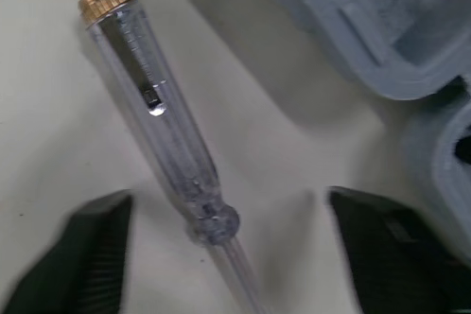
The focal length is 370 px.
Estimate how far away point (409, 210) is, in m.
0.084
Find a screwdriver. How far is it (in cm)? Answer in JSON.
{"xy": [171, 131], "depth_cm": 9.3}
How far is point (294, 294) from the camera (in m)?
0.117
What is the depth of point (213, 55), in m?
0.091
